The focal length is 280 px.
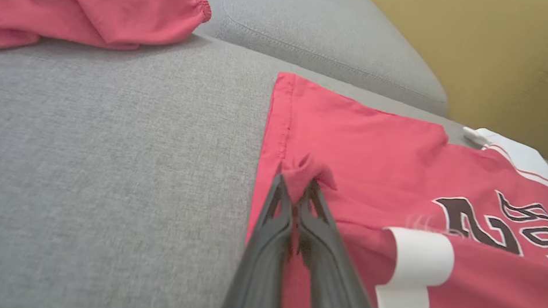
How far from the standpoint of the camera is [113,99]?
0.190m

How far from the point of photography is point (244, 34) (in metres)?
0.479

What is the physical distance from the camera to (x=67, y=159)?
0.491 feet

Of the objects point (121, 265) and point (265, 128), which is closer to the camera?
point (121, 265)

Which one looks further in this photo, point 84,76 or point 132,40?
point 132,40

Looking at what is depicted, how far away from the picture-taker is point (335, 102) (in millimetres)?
274

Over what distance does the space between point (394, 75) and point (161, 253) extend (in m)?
0.557

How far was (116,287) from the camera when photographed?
0.385 ft

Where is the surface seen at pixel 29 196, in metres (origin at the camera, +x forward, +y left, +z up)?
(0.131, 0.111, -0.019)

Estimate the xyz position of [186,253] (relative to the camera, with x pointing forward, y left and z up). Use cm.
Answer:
(13.5, 4.1, -4.7)

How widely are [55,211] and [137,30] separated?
0.168m

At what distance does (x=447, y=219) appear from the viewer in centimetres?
20.0

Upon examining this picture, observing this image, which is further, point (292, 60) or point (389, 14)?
point (389, 14)

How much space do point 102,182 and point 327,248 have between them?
12.5 cm

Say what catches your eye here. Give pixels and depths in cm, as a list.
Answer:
- grey cushion [317,18]: 56.0 cm

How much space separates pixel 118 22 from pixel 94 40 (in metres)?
0.025

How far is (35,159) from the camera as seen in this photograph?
5.68 inches

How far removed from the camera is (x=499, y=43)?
0.578 m
